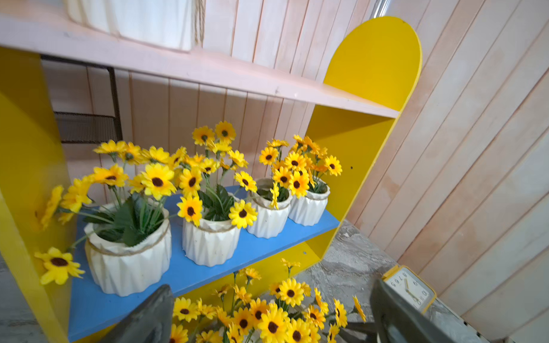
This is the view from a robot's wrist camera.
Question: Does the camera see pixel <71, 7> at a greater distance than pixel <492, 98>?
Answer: no

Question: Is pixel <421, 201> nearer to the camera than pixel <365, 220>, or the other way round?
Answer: pixel <421, 201>

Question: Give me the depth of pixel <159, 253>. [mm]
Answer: 246 mm

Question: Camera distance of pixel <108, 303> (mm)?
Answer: 231 mm

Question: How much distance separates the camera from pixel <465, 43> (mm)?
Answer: 547 mm

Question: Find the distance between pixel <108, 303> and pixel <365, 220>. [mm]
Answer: 800 mm

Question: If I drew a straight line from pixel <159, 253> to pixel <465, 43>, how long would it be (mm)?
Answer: 830 mm

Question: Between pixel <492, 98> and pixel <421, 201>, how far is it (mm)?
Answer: 305 mm

